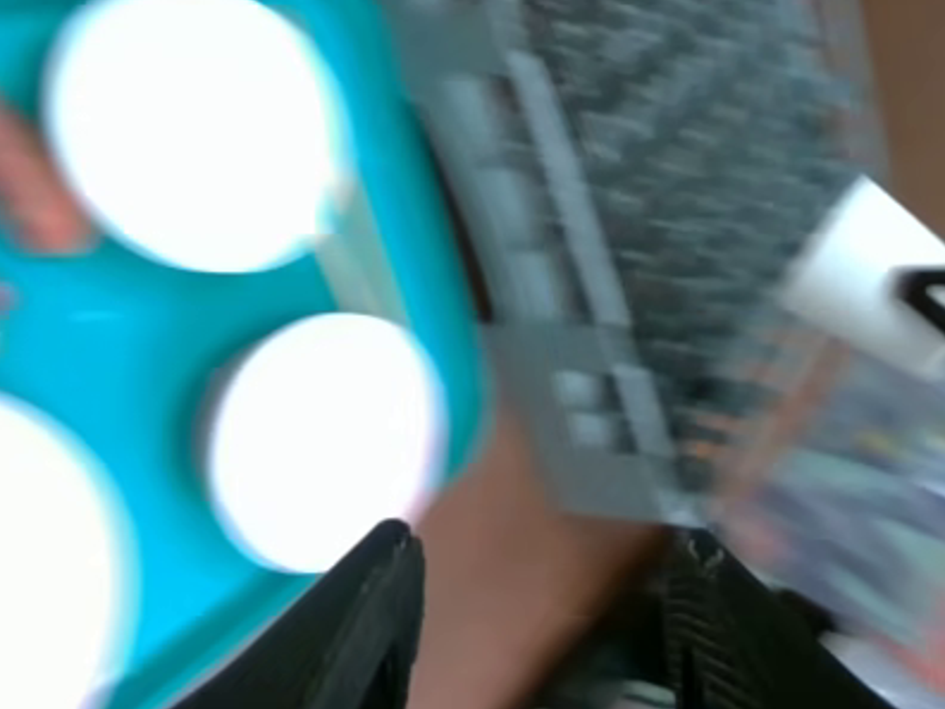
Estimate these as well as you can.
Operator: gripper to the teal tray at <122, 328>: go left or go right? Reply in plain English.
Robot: Left, judging by the image.
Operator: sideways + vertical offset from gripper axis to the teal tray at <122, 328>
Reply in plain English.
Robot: Move 18.3cm to the left and 9.2cm down.
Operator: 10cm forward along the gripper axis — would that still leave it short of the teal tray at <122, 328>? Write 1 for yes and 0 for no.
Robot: 1
